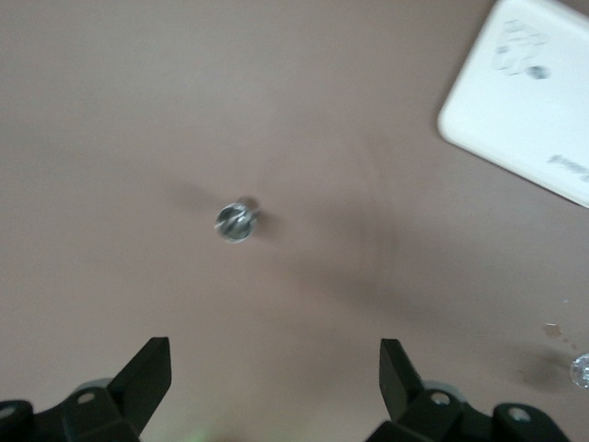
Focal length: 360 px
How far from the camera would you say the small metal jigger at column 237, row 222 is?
45.6 centimeters
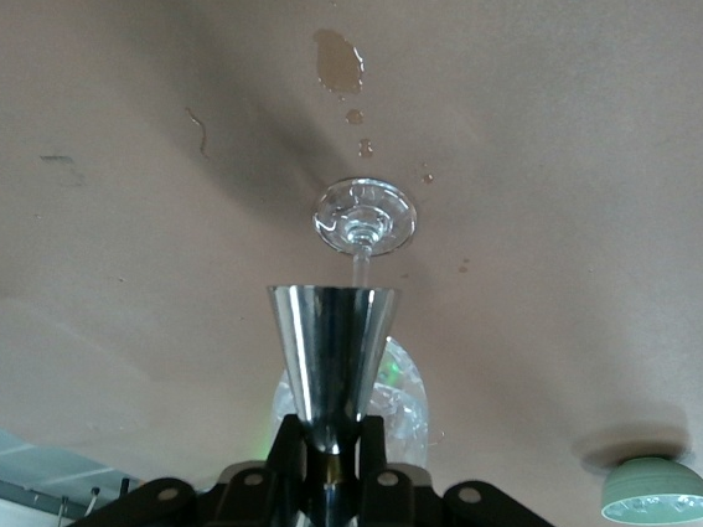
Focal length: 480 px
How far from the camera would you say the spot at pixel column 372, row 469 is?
12.3 centimeters
